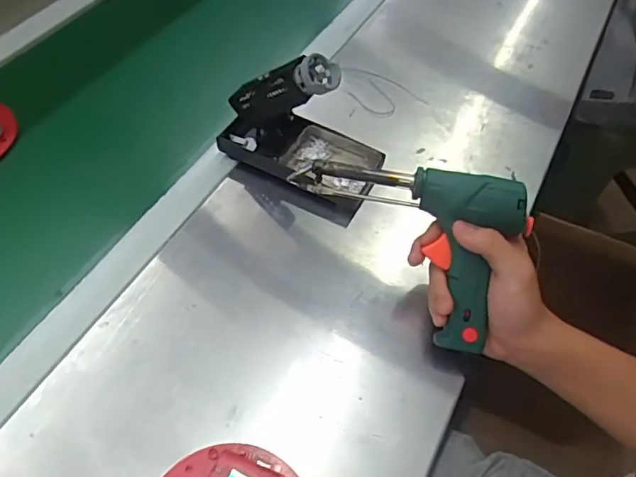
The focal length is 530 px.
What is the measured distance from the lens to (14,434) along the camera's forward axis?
0.393m

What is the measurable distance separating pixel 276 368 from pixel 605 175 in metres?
1.019

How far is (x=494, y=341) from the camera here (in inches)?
17.15

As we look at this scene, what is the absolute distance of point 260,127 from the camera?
55.9cm

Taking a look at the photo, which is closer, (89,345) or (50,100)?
(89,345)

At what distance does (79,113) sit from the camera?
962 mm

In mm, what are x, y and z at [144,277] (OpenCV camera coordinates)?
(-158, 35, 478)

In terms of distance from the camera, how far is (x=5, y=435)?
0.392 metres

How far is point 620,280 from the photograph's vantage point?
1078 millimetres

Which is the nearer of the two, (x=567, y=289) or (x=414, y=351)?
(x=414, y=351)

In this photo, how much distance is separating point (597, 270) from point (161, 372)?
3.122ft

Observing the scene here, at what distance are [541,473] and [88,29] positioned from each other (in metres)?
0.894

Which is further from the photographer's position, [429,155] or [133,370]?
[429,155]

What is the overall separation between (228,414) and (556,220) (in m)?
0.823

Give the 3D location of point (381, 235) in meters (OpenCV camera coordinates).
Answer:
(0.064, -0.003, 0.530)

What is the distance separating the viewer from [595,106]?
1.012m

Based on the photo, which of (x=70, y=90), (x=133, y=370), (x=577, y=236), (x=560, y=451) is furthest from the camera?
(x=560, y=451)

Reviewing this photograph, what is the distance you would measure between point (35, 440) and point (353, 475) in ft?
0.781

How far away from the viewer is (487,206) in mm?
408

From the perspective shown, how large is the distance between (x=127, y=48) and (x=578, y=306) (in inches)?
40.07

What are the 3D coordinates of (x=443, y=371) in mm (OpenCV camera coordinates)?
(108, 114, 451)

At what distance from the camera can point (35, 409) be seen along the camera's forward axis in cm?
40.4

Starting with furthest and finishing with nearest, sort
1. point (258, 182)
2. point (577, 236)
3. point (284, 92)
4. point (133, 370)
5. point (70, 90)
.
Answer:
1. point (577, 236)
2. point (70, 90)
3. point (258, 182)
4. point (284, 92)
5. point (133, 370)
